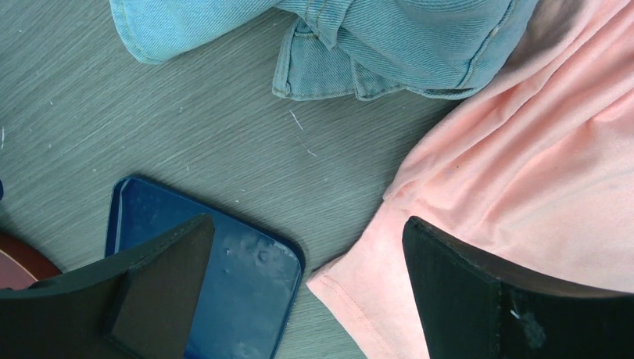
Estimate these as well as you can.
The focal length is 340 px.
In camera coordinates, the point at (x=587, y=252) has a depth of 0.215 m.
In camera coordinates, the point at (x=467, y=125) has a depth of 0.202 m.
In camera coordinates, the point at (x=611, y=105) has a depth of 0.185 m.
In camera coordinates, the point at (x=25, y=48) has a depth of 0.293 m.
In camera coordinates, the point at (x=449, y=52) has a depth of 0.151 m.
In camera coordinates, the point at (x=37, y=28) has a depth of 0.284 m.
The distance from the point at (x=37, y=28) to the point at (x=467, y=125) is 0.353 m.
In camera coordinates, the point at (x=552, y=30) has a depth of 0.174 m.
